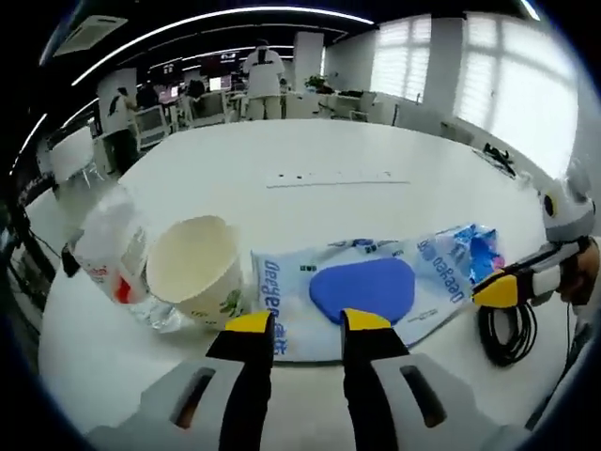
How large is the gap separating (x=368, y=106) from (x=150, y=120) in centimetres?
300.9

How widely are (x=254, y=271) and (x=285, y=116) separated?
298.8 cm

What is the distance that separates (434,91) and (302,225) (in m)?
3.198

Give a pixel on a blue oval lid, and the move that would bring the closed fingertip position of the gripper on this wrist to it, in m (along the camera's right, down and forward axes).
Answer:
(362,289), offset (0.055, 0.012, 0.053)

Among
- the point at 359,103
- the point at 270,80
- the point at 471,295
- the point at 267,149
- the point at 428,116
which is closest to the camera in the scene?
the point at 471,295

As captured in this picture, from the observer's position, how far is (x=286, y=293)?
0.558 feet

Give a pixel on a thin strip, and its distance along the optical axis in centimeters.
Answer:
[336, 178], 37.1 centimeters

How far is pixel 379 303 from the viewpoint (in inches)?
6.51

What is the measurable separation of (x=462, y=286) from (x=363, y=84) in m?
5.038

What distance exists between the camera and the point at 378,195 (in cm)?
33.3

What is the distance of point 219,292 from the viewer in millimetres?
110

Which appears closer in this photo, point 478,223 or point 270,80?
point 478,223

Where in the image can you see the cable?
[507,331]

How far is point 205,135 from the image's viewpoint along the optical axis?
61.3cm

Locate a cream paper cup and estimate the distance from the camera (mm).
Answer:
[195, 268], 112 mm

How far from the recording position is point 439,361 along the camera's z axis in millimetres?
125

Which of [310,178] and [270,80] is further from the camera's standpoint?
[270,80]

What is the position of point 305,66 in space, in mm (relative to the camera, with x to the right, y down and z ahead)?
(-46, -4379, 4226)

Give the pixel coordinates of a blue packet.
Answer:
(470, 253)

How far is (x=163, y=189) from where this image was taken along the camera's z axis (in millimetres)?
328

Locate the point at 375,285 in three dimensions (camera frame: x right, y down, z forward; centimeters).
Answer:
(6.7, 5.9, 18.1)

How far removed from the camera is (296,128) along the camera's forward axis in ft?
2.170

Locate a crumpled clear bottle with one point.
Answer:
(113, 249)
